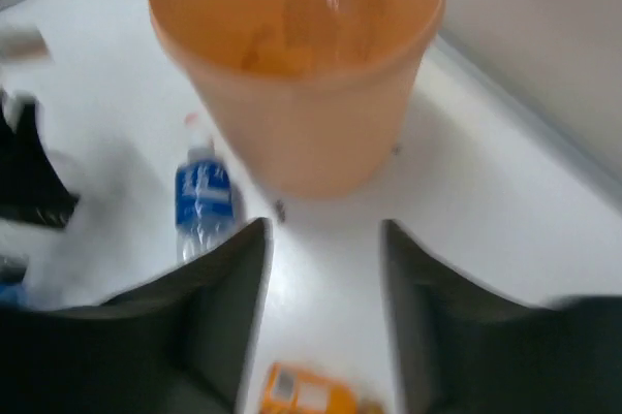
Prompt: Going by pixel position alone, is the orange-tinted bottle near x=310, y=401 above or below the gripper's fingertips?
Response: Below

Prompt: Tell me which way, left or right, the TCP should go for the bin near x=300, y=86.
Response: Left

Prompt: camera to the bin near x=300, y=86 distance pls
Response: 270 mm

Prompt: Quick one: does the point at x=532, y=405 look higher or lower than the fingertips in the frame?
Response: Lower

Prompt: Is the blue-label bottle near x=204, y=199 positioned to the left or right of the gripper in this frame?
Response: Left

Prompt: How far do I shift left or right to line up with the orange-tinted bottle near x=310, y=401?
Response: Left by 20 mm

